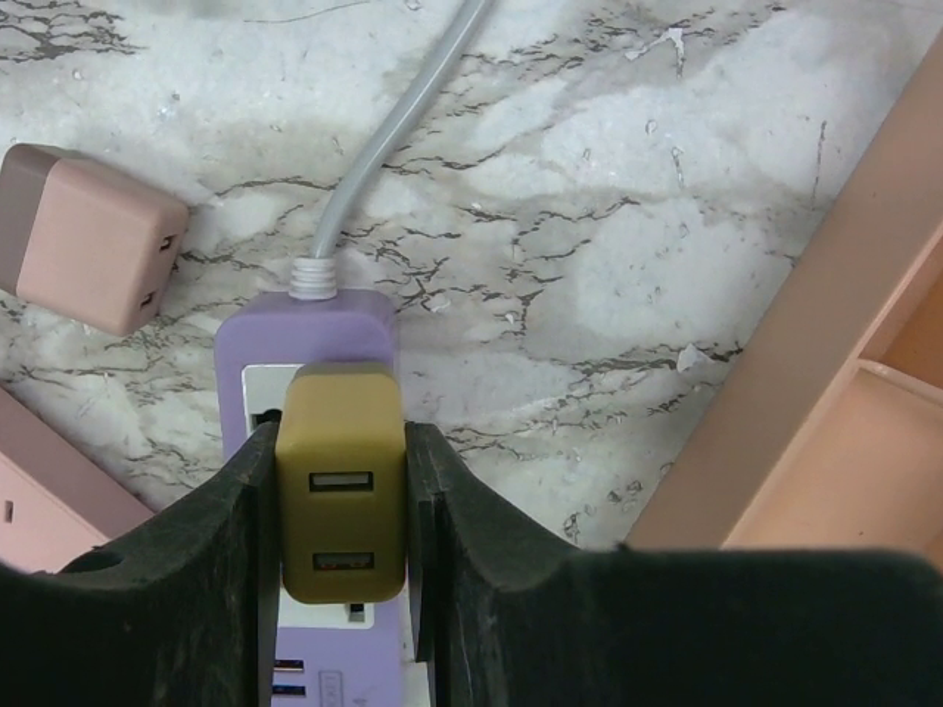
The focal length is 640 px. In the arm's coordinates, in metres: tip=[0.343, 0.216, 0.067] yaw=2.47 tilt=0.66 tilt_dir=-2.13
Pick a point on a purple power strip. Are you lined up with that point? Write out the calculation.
Purple power strip: at (285, 332)
Going straight down, the gripper lands at: (349, 436)
Error right in the picture ≈ -0.020 m
Error up in the picture ≈ 0.020 m
Picture right, in the arm's axes = (cos(yaw), sin(yaw)) = (cos(2.47), sin(2.47)) = (-0.783, 0.622)
Picture up, in the arm's axes = (-sin(yaw), cos(yaw)) = (-0.622, -0.783)
Move = error right × picture right + error up × picture up = -0.020 × (-0.783, 0.622) + 0.020 × (-0.622, -0.783) = (0.003, -0.028) m
Target = tip + move = (0.343, 0.216) + (0.003, -0.028) = (0.346, 0.188) m
Length of the move = √(0.003² + (-0.028)²) = 0.028 m
Lined up (within 0.02 m)? 0.028 ≥ 0.02, so no
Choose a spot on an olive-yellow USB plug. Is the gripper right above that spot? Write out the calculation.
Olive-yellow USB plug: at (341, 427)
Going straight down, the gripper lands at: (349, 436)
Error right in the picture ≈ 0.000 m
Error up in the picture ≈ 0.009 m
Picture right, in the arm's axes = (cos(yaw), sin(yaw)) = (cos(2.47), sin(2.47)) = (-0.783, 0.622)
Picture up, in the arm's axes = (-sin(yaw), cos(yaw)) = (-0.622, -0.783)
Move = error right × picture right + error up × picture up = 0.000 × (-0.783, 0.622) + 0.009 × (-0.622, -0.783) = (-0.006, -0.007) m
Target = tip + move = (0.343, 0.216) + (-0.006, -0.007) = (0.337, 0.209) m
Length of the move = √((-0.006)² + (-0.007)²) = 0.009 m
Lined up (within 0.02 m)? 0.009 < 0.02, so yes
